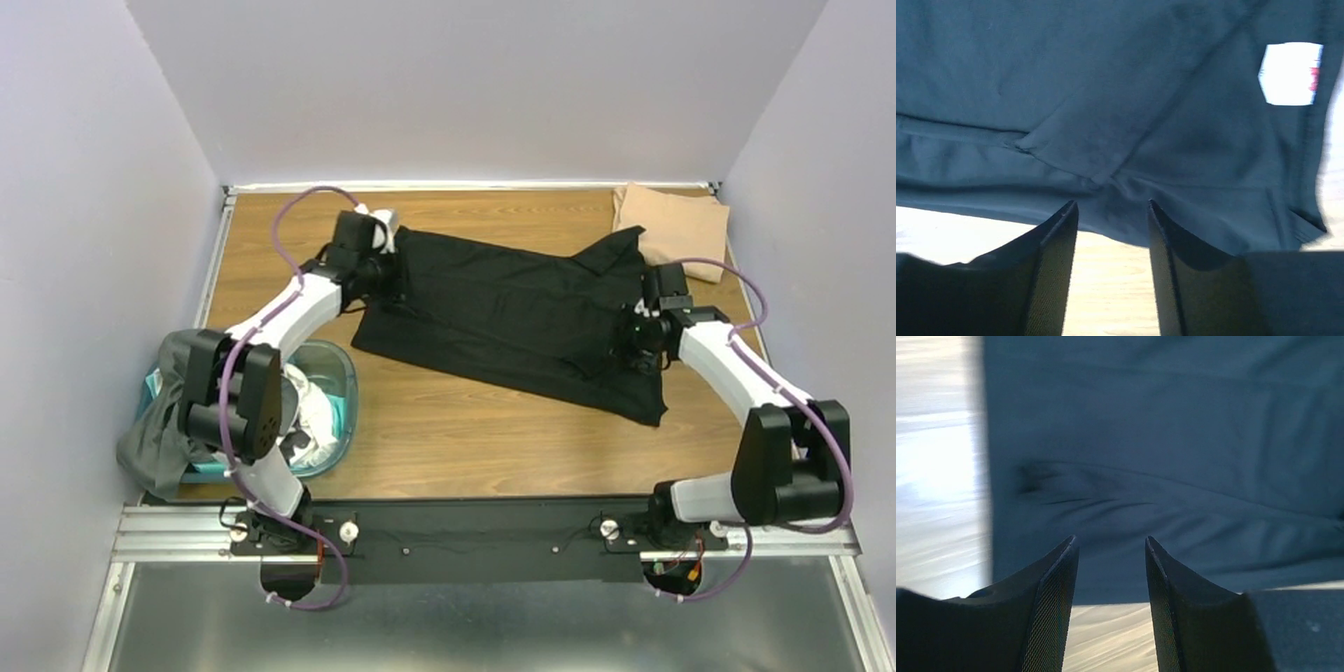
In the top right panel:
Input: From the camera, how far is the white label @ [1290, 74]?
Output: 14.4 cm
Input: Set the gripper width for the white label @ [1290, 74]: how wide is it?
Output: 2.9 cm
